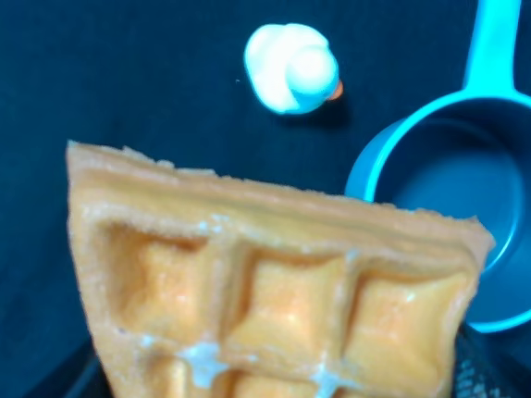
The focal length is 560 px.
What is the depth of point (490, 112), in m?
0.288
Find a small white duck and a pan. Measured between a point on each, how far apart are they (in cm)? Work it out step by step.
Small white duck: pixel (291, 68), depth ≈ 28.1 cm
Pan: pixel (463, 180), depth ≈ 32.2 cm
Gap in the image plane ≈ 11.3 cm
Depth gap = 32.2 - 28.1 = 4.1 cm
Straight-line distance = sqrt(gap in the image plane^2 + depth gap^2) = sqrt(11.3^2 + 4.1^2) = 12.0 cm
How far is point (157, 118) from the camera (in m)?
0.307
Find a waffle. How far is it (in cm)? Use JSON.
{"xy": [268, 306], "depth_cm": 10.0}
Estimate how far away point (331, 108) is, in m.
0.316
